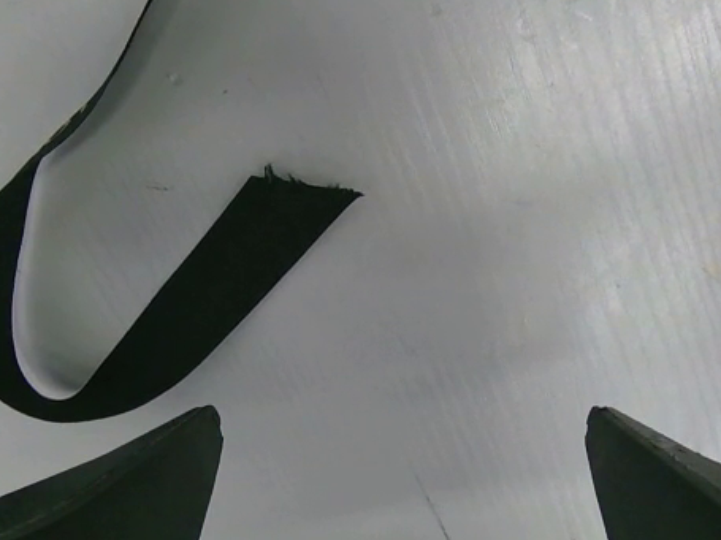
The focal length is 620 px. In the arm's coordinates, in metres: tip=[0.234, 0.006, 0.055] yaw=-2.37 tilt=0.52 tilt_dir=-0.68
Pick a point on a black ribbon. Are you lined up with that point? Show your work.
Black ribbon: at (274, 217)
Going straight down, the gripper lands at: (412, 352)
Error right in the image ~ -0.039 m
Error up in the image ~ 0.040 m
Image right, in the arm's axes = (cos(yaw), sin(yaw)) = (cos(-2.37), sin(-2.37)) = (-0.717, -0.697)
Image up, in the arm's axes = (-sin(yaw), cos(yaw)) = (0.697, -0.717)
Move = error right * image right + error up * image up = -0.039 * (-0.717, -0.697) + 0.040 * (0.697, -0.717) = (0.056, -0.001) m
Goal = tip + move = (0.234, 0.006) + (0.056, -0.001) = (0.290, 0.005) m
Distance to move = sqrt(0.056**2 + (-0.001)**2) = 0.056 m
Lined up (within 0.02 m)? 0.056 >= 0.02, so no
